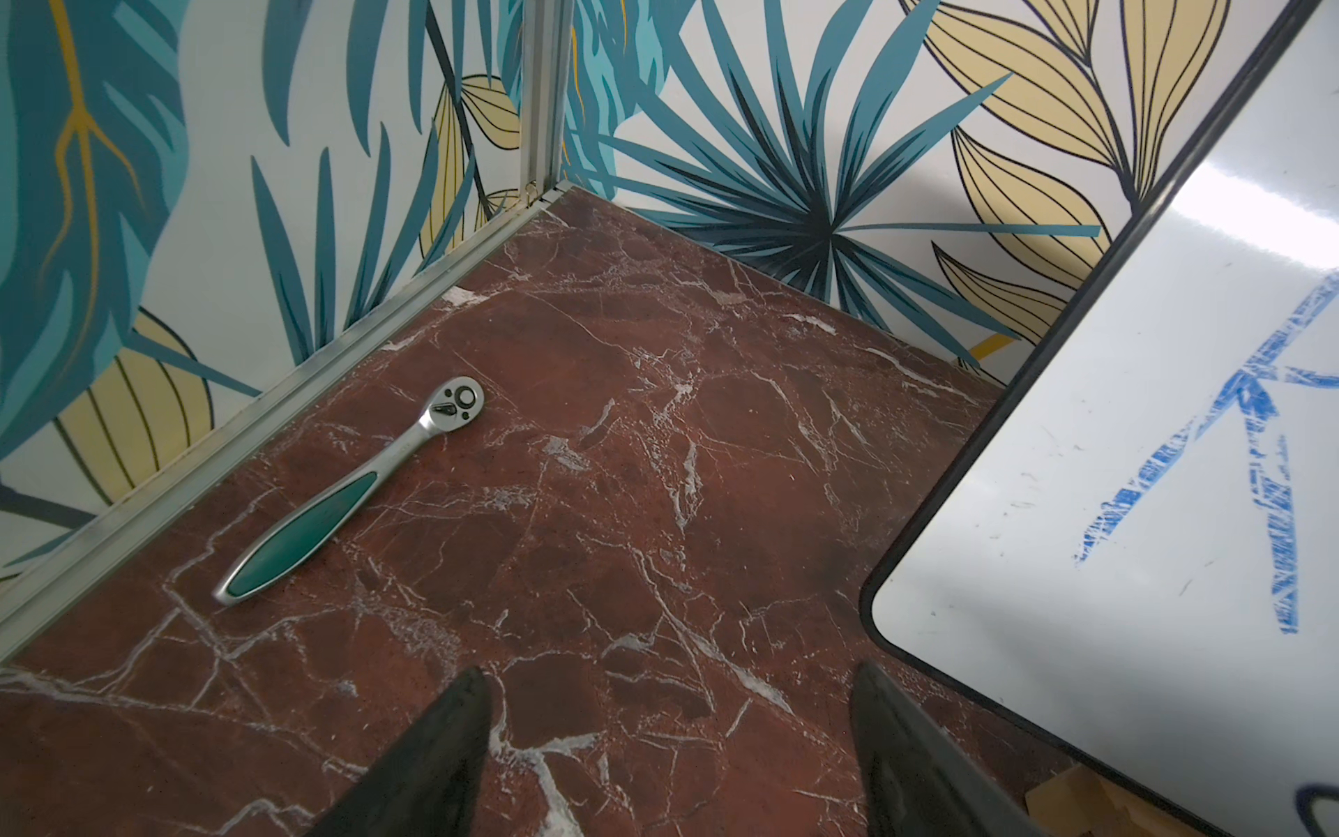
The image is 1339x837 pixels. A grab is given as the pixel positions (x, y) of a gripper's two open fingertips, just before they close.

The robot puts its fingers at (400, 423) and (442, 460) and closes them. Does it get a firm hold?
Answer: Yes

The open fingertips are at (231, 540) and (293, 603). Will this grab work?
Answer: No

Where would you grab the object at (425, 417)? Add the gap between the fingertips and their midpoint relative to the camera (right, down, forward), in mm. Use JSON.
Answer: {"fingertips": [[354, 451], [423, 502]], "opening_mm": 49, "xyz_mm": [-153, 31, 255]}

